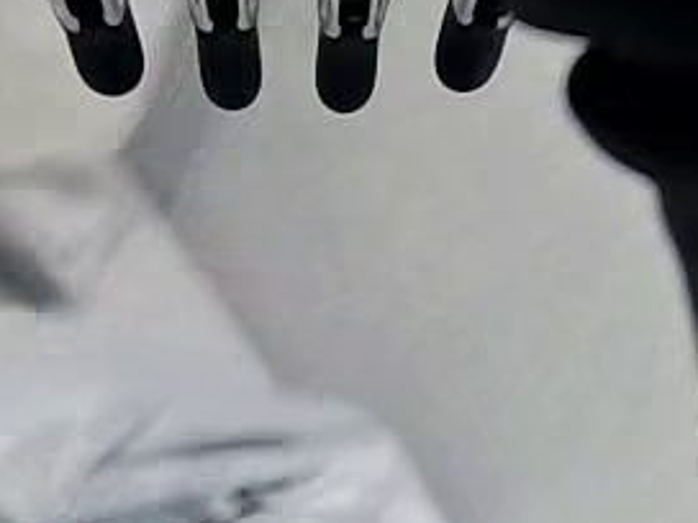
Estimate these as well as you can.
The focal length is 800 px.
The camera sees the spot at (578, 211) at a depth of 17 inches.
The range from the camera to the spot at (570, 360) is 17 inches.
The depth at the spot at (383, 224) is 18 inches.
The additional distance from the camera to the spot at (529, 178), beyond the spot at (88, 62), is 11 inches.
The spot at (88, 62) lies at a distance from the spot at (570, 360) of about 14 inches.
From the viewpoint of this photo, the spot at (645, 388) is 17 inches away.
The camera sees the spot at (476, 147) at a depth of 17 inches.
